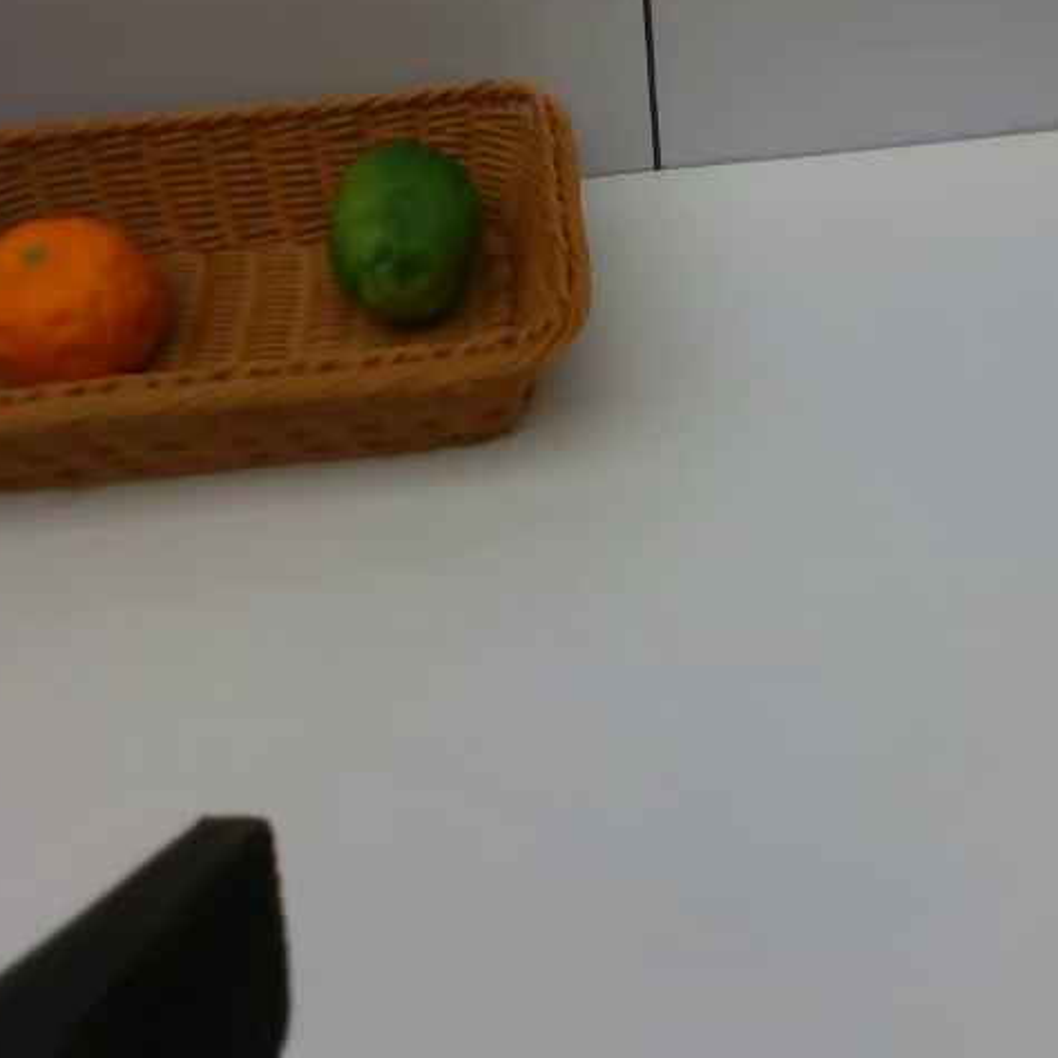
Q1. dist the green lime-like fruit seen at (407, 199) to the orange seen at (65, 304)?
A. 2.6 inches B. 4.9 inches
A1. B.

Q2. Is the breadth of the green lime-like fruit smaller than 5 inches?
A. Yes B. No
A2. A.

